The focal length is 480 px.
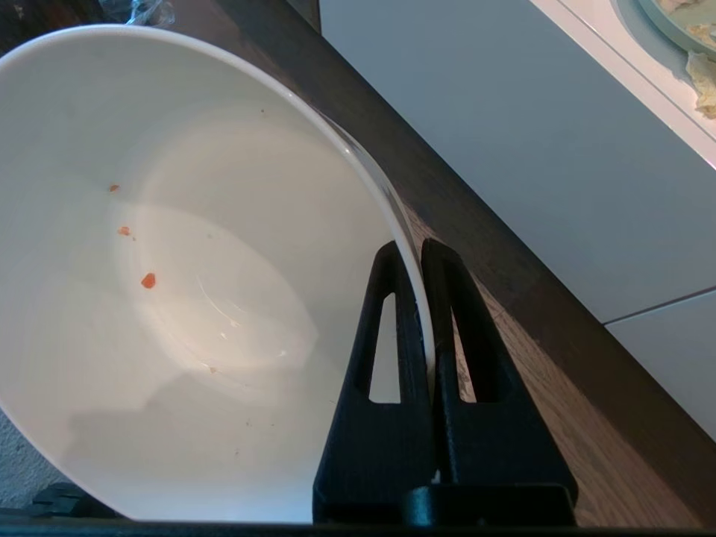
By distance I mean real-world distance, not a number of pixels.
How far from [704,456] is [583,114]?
58.5cm

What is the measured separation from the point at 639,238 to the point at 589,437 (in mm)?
368

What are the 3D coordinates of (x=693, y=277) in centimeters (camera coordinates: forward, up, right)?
(42.4, -0.8, 30.8)

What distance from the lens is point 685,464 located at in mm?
674

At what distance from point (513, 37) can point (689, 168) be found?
0.183 m

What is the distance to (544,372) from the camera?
70.7cm

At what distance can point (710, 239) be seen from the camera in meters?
0.381

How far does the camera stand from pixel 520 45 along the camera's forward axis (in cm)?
41.4

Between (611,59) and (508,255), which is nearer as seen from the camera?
(611,59)

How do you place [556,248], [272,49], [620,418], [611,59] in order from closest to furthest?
[611,59] → [556,248] → [620,418] → [272,49]

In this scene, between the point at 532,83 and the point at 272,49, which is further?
the point at 272,49

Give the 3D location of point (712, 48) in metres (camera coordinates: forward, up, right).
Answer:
(0.334, 0.160, 0.257)

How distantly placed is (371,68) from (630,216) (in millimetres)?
411

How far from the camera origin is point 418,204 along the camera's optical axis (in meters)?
0.782

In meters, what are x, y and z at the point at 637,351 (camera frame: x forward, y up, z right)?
(0.586, -0.105, 0.353)

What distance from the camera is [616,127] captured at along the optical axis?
38.6 centimetres

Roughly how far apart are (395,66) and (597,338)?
499 millimetres

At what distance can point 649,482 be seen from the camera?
26.29 inches

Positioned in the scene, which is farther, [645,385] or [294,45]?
[294,45]

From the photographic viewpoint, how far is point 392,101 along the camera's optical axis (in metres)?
0.694

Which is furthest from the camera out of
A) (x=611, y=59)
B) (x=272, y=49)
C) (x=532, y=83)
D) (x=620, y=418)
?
(x=272, y=49)

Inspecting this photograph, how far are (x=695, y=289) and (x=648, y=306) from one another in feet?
0.253

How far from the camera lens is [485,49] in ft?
1.497
